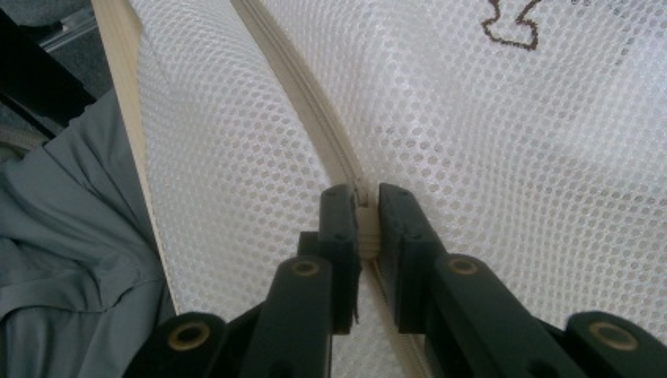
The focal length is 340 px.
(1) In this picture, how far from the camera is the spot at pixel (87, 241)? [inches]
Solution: 9.4
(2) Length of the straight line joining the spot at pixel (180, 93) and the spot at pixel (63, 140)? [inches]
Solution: 8.2
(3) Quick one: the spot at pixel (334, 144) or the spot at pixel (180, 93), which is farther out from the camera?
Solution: spot at pixel (180, 93)
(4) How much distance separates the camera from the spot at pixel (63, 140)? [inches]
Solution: 10.9
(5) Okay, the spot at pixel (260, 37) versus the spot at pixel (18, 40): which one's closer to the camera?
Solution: spot at pixel (260, 37)
